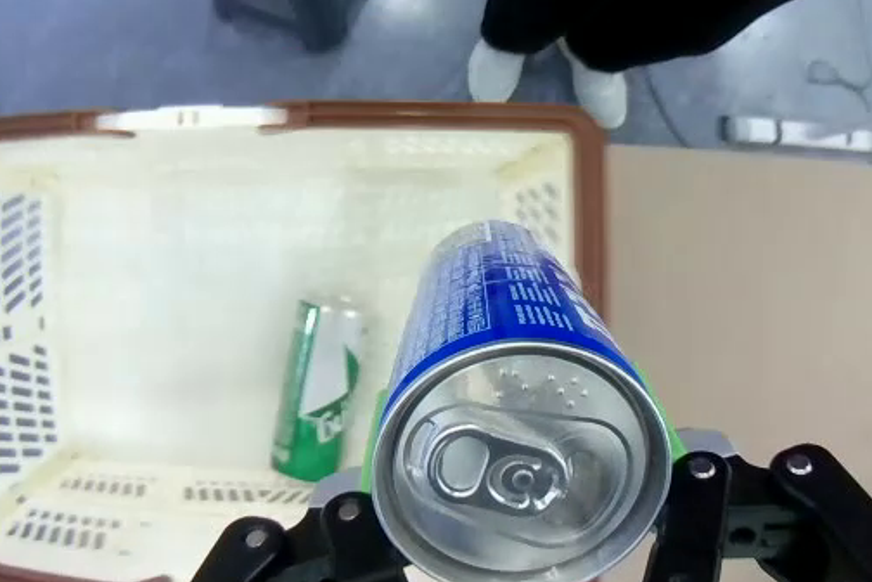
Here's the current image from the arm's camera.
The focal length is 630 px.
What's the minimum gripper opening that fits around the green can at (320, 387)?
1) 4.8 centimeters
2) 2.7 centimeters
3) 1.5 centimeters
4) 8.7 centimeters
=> 1
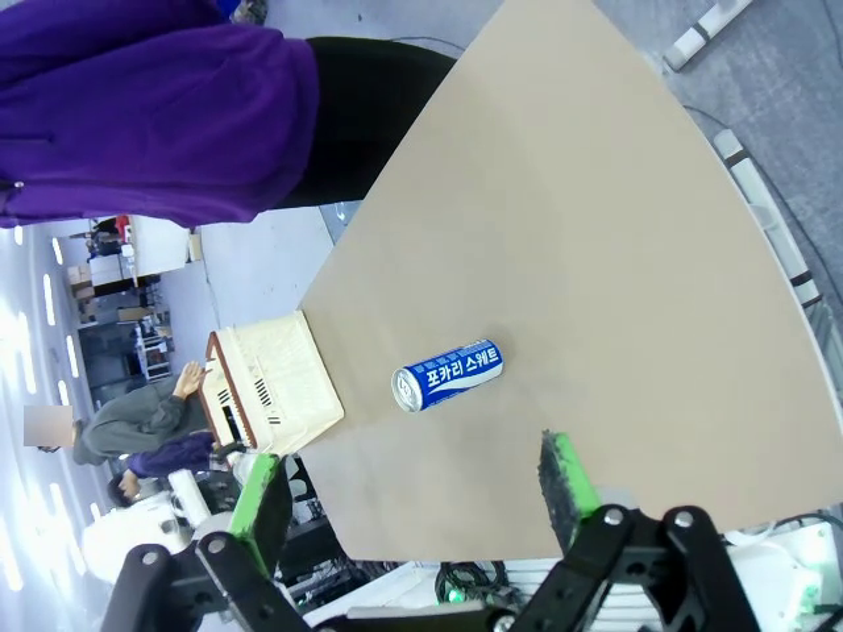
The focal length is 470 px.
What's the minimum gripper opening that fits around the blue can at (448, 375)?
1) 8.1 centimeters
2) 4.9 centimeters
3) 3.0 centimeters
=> 2
